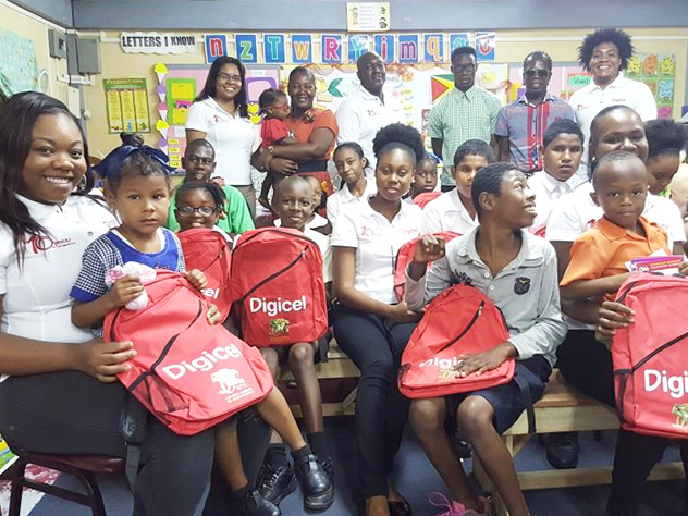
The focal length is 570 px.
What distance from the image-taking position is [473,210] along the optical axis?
2355mm

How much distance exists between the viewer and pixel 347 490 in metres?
2.02

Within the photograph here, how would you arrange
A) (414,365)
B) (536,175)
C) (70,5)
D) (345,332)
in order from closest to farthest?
(414,365), (345,332), (536,175), (70,5)

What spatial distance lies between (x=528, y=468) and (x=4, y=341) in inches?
68.6

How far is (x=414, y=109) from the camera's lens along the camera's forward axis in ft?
19.2

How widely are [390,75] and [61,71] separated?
3117mm

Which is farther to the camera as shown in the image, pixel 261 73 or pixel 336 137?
pixel 261 73

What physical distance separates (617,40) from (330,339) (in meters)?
2.61

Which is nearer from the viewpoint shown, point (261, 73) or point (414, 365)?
point (414, 365)

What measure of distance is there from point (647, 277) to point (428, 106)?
4535mm

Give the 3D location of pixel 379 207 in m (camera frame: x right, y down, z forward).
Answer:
(0.15, -0.21, 2.29)

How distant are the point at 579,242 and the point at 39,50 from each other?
5.09 m

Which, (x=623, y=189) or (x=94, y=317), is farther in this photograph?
(x=623, y=189)

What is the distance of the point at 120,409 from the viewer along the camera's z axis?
4.47 feet

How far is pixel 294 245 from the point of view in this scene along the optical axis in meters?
2.08

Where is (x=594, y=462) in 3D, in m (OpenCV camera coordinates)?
(0.97, 0.79, 2.12)

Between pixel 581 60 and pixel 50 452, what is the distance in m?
3.56

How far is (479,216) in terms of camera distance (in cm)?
185

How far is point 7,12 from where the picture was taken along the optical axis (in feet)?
15.2

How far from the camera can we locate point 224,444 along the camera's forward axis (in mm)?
1610

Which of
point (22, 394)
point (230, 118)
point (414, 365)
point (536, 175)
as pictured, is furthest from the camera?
point (230, 118)

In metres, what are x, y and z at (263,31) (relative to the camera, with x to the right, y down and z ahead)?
(-0.79, -2.25, 5.71)

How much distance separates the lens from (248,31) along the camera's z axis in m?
5.72
